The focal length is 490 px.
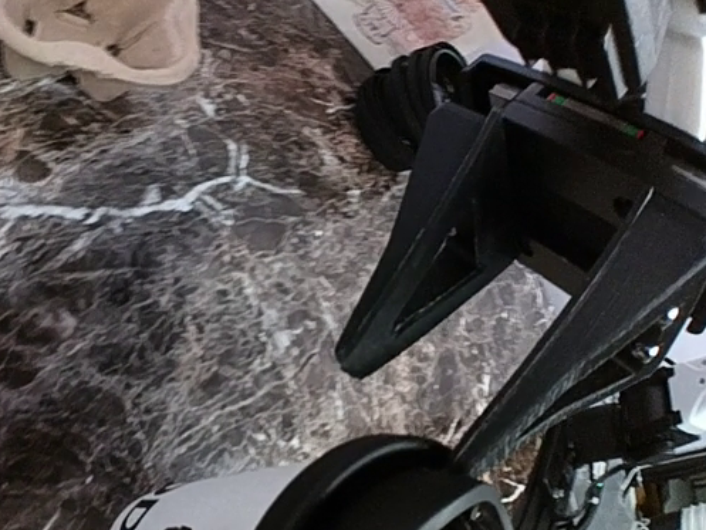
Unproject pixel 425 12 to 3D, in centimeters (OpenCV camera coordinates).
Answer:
(6.6, -22.1, 38.6)

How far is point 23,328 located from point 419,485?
0.485ft

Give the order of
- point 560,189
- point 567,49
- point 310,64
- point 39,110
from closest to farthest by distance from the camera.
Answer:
point 567,49 < point 560,189 < point 39,110 < point 310,64

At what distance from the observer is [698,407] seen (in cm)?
35.3

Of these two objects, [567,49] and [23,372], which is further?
[23,372]

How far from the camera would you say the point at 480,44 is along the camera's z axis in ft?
1.289

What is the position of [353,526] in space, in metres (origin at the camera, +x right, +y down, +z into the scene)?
(0.001, 0.048, 0.080)

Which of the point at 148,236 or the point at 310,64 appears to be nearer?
the point at 148,236

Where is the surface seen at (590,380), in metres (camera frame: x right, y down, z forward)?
(0.067, 0.031, 0.124)

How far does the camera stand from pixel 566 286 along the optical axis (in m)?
0.158

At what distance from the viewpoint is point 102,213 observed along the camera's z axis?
190mm

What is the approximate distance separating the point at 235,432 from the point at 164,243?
9.1 centimetres

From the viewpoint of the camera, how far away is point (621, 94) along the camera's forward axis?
8.6 centimetres

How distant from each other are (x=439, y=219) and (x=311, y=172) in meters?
0.193

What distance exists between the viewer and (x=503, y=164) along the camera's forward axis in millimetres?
137

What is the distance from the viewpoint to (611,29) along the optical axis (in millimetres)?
70

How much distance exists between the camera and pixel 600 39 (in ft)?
0.242

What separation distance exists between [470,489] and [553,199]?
8.9 cm

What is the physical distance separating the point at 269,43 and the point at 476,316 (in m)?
0.279

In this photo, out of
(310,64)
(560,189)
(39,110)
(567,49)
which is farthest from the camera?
(310,64)

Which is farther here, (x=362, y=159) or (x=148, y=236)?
(x=362, y=159)

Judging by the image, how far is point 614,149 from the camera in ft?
0.360

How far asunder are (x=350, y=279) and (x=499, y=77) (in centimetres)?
18.1
